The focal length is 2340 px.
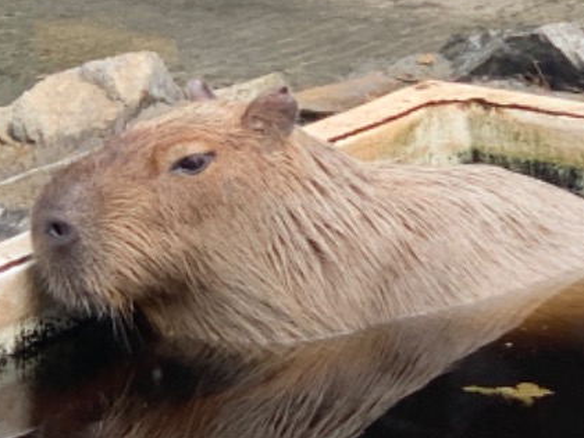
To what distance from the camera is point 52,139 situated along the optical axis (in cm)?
593

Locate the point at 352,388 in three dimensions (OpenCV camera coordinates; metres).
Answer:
(0.12, 0.34, 4.69)

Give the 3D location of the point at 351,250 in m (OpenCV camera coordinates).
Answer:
(0.13, 0.07, 4.96)

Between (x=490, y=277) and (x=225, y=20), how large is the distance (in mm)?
3200

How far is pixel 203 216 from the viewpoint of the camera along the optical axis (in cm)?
488

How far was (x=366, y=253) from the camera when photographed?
4974mm

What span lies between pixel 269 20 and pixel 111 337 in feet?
10.7

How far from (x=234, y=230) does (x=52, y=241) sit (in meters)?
0.39

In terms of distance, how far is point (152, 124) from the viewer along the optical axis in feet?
16.2

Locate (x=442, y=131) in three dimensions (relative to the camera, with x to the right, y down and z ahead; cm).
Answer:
(38, -22, 584)

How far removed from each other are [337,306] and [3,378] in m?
0.72

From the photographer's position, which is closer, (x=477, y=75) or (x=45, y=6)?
(x=477, y=75)

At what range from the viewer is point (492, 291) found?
201 inches

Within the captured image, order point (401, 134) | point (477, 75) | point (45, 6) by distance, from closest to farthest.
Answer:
point (401, 134) < point (477, 75) < point (45, 6)

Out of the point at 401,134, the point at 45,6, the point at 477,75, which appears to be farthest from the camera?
the point at 45,6

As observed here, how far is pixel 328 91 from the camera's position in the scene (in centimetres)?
649

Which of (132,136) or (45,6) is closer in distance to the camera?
(132,136)

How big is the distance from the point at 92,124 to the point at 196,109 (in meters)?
1.03

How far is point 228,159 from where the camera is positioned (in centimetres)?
488

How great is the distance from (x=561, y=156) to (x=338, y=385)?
125 centimetres

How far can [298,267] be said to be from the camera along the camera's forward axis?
16.2 ft

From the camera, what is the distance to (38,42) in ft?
26.2

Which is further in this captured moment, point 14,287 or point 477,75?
point 477,75
